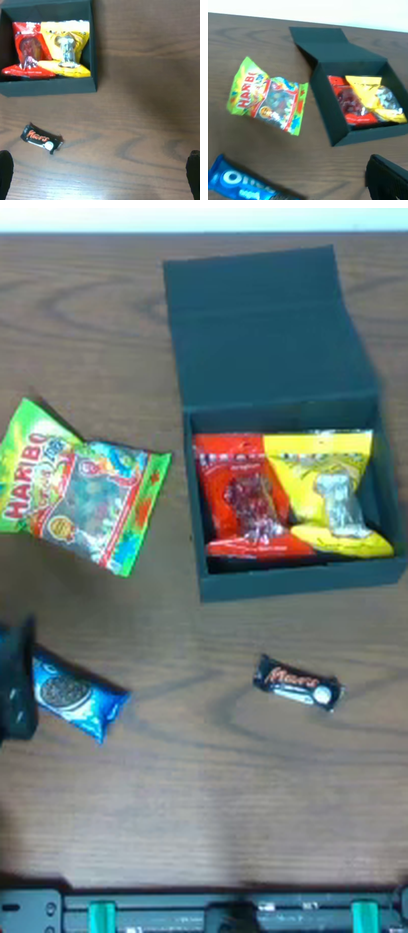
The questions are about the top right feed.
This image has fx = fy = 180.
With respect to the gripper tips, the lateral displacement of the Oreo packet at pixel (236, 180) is 0.072 m left.
